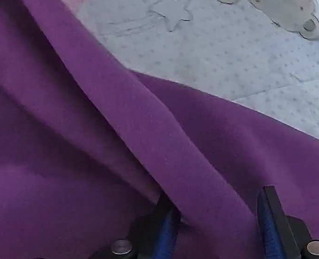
- range to the spot at pixel (21,201) (inches): 4.7
- distance from camera to the spot at pixel (104,116) (inches): 4.6
- true distance the spot at pixel (21,201) to the spot at pixel (140,175) (inches): 2.3
- estimated depth of the spot at pixel (199,97) (inches): 5.7
- depth of the spot at pixel (227,127) (inches): 5.6
- the spot at pixel (140,175) depth (from camera) (inches): 4.9
